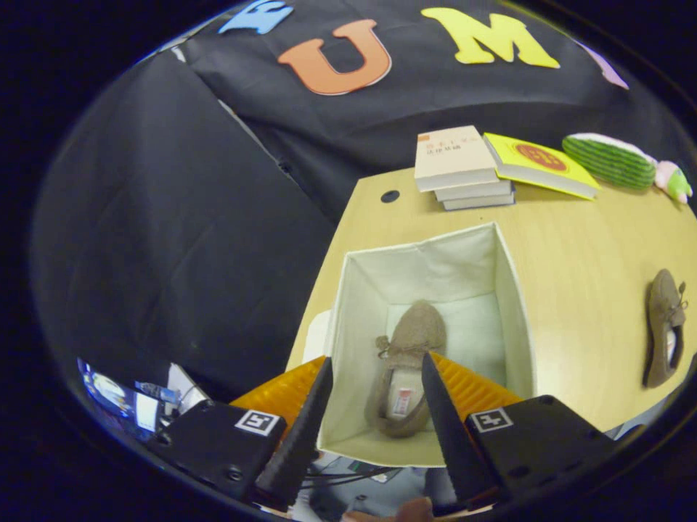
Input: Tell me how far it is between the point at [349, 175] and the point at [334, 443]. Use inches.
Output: 36 inches.
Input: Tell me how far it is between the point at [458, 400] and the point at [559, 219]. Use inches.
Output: 20 inches.
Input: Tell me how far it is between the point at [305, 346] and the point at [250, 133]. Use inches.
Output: 33 inches.
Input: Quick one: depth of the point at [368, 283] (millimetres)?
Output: 342 millimetres.
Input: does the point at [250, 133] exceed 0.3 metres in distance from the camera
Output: Yes.
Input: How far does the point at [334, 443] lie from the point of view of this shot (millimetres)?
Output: 179 millimetres.
